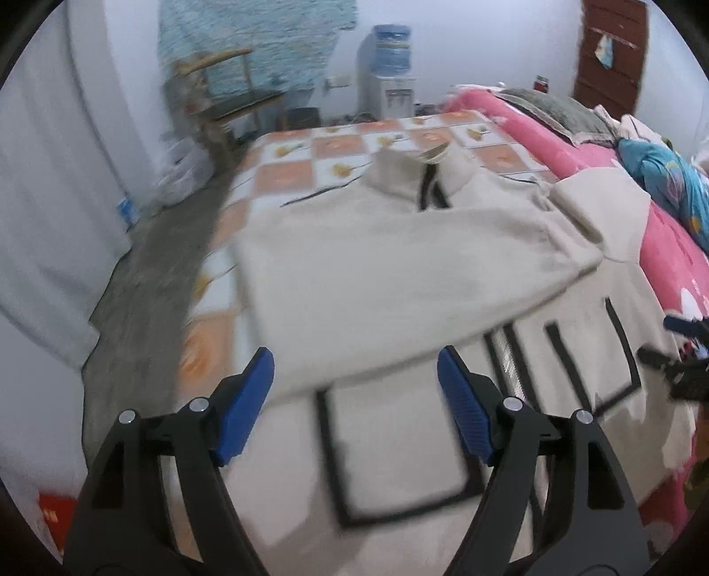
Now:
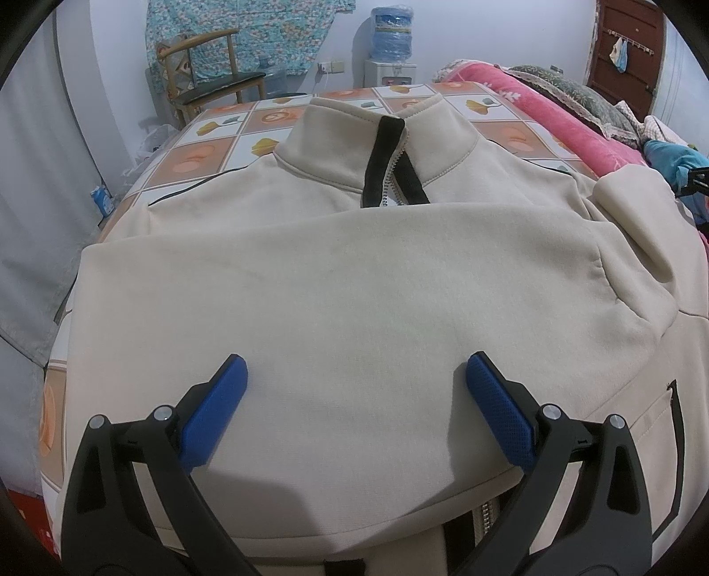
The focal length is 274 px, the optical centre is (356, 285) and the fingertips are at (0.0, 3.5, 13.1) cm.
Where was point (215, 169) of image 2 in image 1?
[308, 184]
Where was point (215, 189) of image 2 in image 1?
[328, 199]
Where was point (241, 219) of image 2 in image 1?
[349, 217]
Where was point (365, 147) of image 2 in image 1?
[418, 178]
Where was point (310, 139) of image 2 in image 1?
[387, 173]
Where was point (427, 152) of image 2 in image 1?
[449, 178]
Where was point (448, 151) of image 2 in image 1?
[461, 177]
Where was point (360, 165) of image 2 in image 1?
[415, 188]
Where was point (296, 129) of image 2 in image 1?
[374, 165]
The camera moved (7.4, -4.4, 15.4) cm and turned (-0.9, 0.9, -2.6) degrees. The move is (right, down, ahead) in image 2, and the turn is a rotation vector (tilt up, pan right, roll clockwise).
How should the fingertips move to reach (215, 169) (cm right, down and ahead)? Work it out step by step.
In image 1: (308, 184)
Lens distortion: too large to triangulate
Estimated depth: about 23.5 cm
Right of the camera: about -14.4 cm
Down from the camera: about -11.9 cm
Offset = (right, down, depth) - fingertips = (-14.4, -11.9, 23.5) - (0.0, 3.5, 13.1) = (-14.4, -15.4, 10.4) cm
Between the fingers? no
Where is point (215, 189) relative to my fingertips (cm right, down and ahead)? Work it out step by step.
In image 1: (328, 199)
Lens distortion: too large to triangulate
Estimated depth: about 18.3 cm
Right of the camera: about -10.9 cm
Down from the camera: about -7.4 cm
Offset = (right, down, depth) - fingertips = (-10.9, -7.4, 18.3) - (0.0, 3.5, 13.1) = (-10.9, -10.9, 5.2) cm
Between the fingers? no
